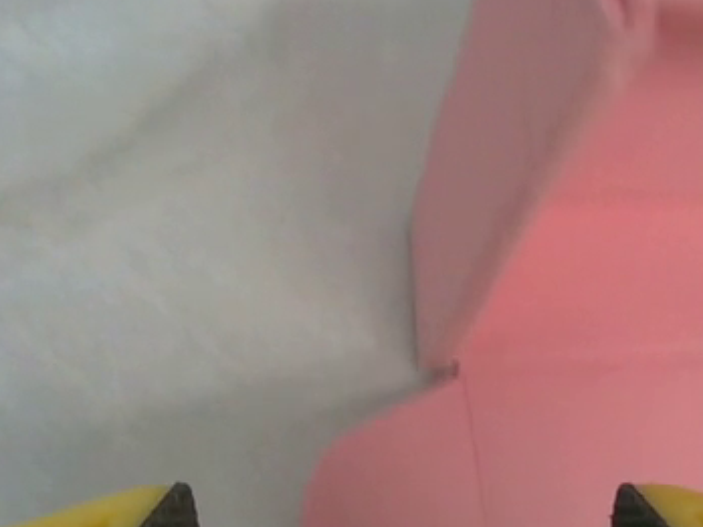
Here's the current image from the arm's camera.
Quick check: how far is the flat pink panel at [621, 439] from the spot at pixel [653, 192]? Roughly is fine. 2 in.
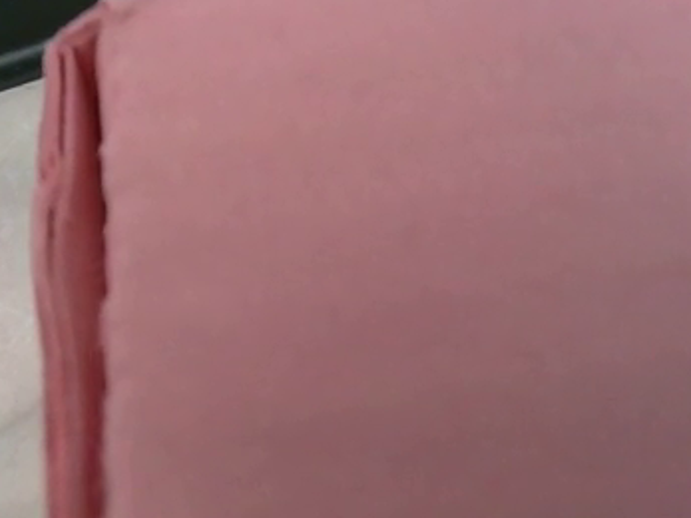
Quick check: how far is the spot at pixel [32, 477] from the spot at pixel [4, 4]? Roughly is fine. 4 in.
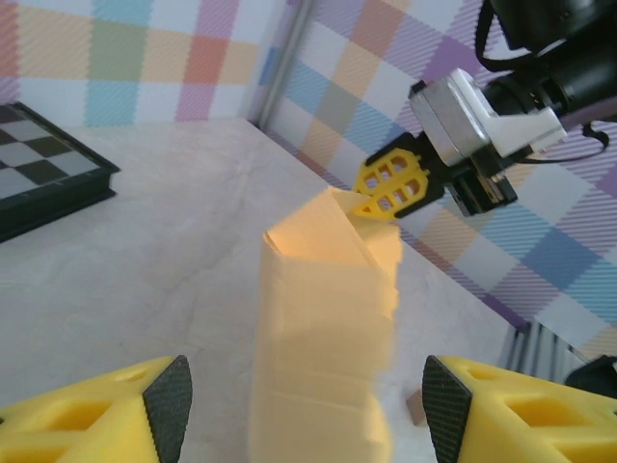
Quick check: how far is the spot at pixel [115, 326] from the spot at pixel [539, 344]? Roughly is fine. 26 in.
